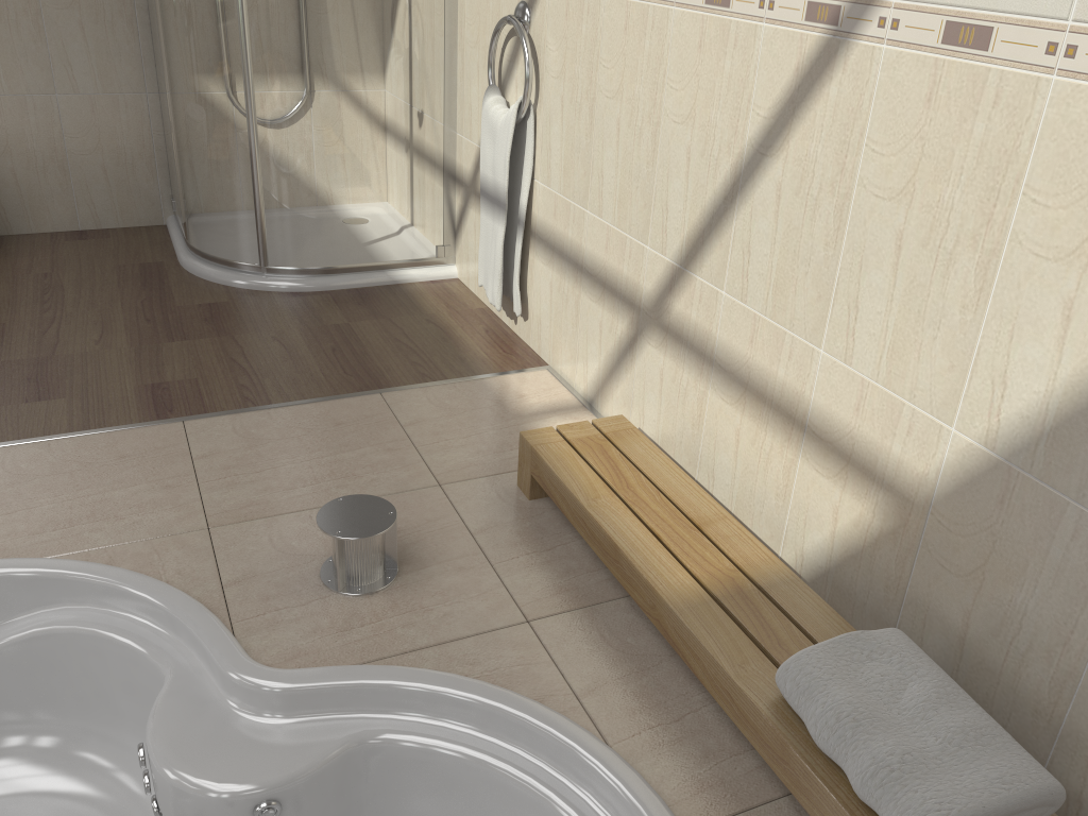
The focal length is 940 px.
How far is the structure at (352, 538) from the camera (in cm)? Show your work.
Edges: (356, 494), (356, 595)
Real size ~ 19.3 cm
Apparent size = 595 - 494 = 101 px
Distance = focal length * real size / apparent size = 940 * 19.3 / 101 = 179.6 cm
